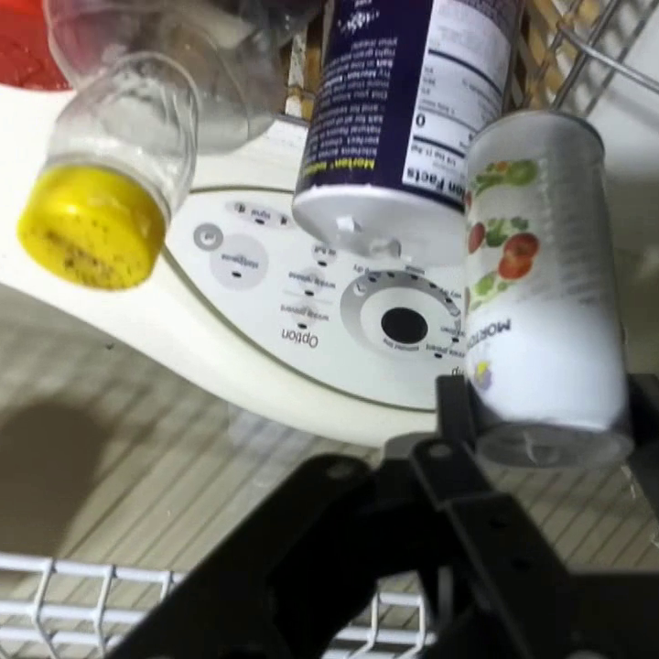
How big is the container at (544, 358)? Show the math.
Actual size ≈ 9.6 cm
Edges: (519, 112), (555, 466)
Size in the image = sqrt((555 - 519)^2 + (466 - 112)^2) = 356 px
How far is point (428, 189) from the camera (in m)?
0.254
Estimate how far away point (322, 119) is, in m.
0.271
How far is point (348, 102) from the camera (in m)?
0.263
